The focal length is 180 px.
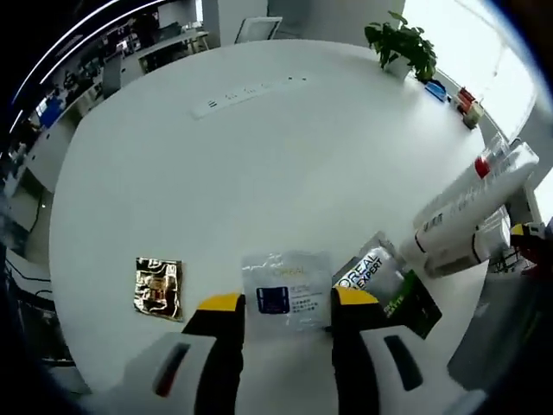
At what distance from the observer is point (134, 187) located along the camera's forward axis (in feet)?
0.654

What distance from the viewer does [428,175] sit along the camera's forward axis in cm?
24.4

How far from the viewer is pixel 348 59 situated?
0.552 metres

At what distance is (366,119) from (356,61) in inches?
21.43

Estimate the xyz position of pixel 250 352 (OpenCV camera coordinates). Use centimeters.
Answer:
(-2.8, 13.3, 12.7)

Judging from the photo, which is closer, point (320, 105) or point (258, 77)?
point (320, 105)

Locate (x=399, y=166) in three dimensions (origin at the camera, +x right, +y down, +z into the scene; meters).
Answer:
(0.194, -0.066, 0.245)

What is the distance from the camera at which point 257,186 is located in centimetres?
20.9

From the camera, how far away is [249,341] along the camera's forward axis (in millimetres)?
133

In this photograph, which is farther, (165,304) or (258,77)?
(258,77)

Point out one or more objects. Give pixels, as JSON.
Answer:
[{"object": "clear white sachet", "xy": [286, 289]}]

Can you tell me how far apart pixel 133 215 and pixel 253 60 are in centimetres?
55.1

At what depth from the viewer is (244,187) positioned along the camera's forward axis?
0.208 m

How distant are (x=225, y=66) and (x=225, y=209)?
48.6 centimetres

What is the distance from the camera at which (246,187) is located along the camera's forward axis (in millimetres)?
208

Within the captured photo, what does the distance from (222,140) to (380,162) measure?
23.9cm

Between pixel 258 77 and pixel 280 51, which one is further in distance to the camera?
pixel 280 51

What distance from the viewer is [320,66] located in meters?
0.437
